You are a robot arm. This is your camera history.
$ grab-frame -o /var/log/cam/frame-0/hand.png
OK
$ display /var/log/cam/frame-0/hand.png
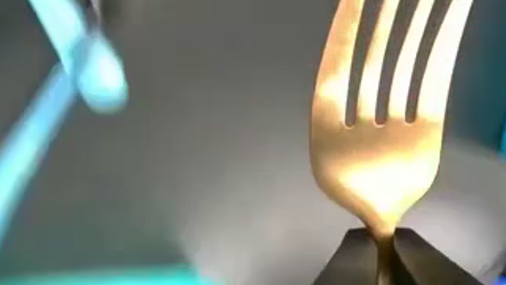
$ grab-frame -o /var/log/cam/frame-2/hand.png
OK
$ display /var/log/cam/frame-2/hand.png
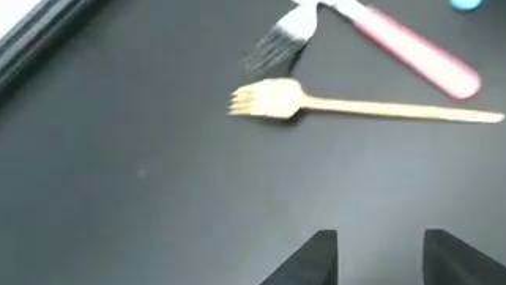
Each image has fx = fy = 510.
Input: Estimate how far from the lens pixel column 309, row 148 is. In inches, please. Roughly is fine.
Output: 14
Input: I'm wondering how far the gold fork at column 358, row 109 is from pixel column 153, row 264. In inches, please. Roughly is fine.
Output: 7
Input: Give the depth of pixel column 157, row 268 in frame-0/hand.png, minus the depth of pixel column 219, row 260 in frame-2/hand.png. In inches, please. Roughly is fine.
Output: -3
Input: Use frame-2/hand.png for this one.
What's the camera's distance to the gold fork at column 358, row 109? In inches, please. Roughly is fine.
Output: 14
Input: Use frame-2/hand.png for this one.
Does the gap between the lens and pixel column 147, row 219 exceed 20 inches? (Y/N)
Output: N
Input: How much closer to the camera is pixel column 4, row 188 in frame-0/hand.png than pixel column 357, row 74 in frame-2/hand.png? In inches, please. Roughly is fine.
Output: 6
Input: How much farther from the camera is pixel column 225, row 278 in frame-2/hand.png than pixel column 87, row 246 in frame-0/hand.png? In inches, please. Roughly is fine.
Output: 4
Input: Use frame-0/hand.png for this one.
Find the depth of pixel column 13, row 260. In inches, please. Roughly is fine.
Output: 9
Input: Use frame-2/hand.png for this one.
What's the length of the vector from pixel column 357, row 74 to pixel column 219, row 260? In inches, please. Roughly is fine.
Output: 6
